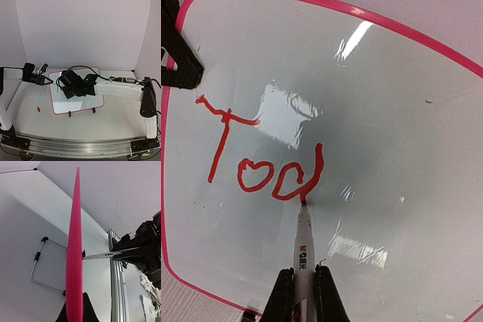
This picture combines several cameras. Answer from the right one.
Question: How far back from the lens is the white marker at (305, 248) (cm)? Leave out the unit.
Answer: 10.5

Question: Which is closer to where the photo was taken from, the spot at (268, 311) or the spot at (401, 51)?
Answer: spot at (268, 311)

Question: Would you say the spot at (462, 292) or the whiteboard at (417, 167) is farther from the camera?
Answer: spot at (462, 292)

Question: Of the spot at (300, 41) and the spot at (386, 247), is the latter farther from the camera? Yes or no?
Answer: Yes.

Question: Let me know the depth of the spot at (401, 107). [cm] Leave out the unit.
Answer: 13.1

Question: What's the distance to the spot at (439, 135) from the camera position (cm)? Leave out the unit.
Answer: 13.4

